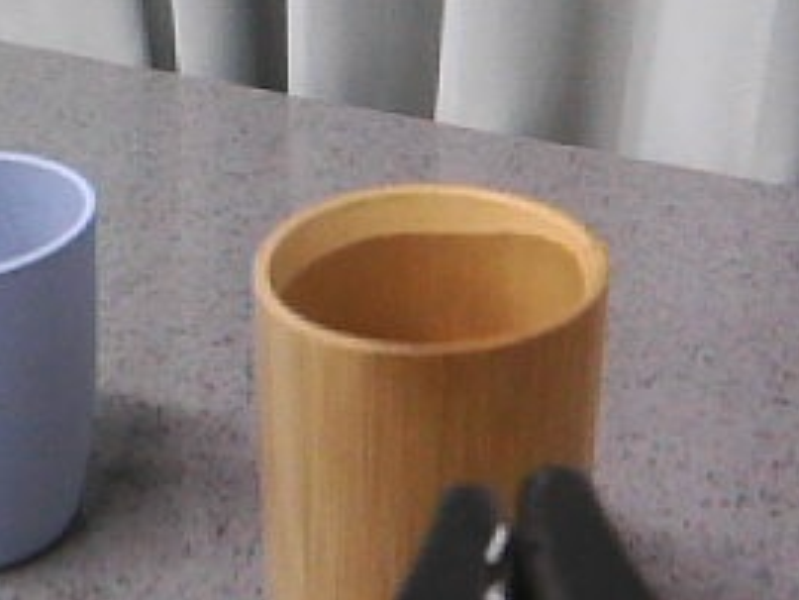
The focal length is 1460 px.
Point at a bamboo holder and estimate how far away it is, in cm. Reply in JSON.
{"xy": [432, 313], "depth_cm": 38.0}
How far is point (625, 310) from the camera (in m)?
0.574
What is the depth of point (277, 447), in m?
0.334
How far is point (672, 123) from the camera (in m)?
0.703
